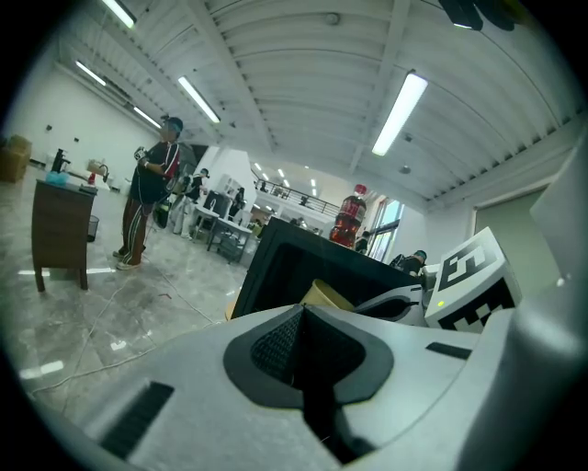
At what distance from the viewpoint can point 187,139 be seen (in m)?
3.369

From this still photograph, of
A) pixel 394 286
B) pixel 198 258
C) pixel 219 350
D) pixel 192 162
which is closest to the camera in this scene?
pixel 219 350

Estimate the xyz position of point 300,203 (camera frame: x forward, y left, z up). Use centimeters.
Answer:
(534.8, -16.0, 122.7)

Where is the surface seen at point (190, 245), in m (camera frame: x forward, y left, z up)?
(2.565, 2.293, -0.220)

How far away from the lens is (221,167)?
372.2cm

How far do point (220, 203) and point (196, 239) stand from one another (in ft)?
3.696

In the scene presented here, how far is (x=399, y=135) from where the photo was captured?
4.680 feet

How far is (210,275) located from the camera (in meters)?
1.915

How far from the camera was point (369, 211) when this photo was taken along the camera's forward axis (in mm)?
5424

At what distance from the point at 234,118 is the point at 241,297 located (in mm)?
3566

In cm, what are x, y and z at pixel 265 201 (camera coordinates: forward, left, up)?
(547.2, 129.1, 134.8)

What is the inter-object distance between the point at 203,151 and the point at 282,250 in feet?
18.515

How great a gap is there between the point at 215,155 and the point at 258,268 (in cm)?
449.9

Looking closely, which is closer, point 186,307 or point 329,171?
point 186,307

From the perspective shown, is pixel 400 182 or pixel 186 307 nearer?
pixel 186 307

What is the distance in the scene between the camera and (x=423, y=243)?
227.9cm

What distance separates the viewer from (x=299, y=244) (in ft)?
0.756

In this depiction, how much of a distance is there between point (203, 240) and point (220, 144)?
9.086ft

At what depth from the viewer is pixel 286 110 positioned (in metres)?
1.835

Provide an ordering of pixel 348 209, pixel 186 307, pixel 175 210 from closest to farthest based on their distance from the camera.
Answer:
1. pixel 348 209
2. pixel 186 307
3. pixel 175 210

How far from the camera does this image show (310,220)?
5316mm

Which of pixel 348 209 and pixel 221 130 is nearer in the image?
pixel 348 209

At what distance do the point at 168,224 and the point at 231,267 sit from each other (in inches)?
86.73
